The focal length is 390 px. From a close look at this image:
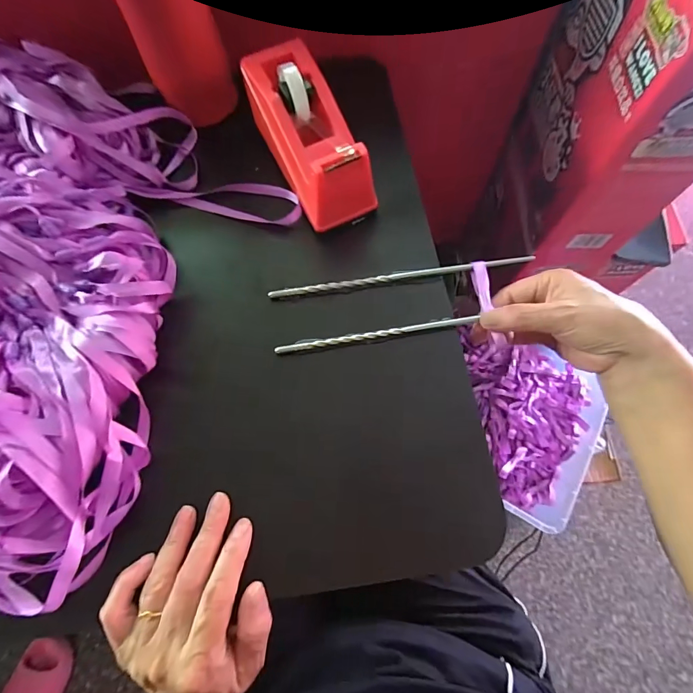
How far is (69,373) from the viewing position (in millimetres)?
268

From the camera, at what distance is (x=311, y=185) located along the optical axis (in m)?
0.31

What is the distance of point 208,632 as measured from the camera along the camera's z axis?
0.751 feet

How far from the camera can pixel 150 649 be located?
0.761ft

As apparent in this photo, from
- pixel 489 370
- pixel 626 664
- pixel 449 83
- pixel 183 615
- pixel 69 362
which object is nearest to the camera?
pixel 183 615

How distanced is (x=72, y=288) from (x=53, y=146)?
0.427 ft

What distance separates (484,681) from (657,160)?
0.50 m

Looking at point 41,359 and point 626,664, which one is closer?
point 41,359

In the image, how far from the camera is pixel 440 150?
1.667 feet

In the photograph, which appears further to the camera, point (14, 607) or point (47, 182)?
point (47, 182)

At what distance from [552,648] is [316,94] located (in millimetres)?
1157

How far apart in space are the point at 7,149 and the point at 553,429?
2.576 feet

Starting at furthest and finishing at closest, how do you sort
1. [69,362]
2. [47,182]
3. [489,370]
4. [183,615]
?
[489,370], [47,182], [69,362], [183,615]

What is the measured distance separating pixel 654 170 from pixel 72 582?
58.4cm

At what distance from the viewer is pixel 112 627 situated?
0.781 feet

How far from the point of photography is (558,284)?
0.990 ft

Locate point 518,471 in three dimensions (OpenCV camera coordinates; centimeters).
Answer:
(27.4, 19.9, 62.0)

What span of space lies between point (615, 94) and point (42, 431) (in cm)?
53.3

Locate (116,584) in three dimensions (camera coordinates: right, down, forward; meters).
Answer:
(-0.143, 0.148, 0.243)

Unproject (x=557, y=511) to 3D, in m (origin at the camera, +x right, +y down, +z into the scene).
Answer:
(0.324, 0.253, 0.600)

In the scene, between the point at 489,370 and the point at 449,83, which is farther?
the point at 489,370

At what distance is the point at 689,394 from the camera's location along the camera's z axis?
0.877ft

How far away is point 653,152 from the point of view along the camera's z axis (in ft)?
1.17
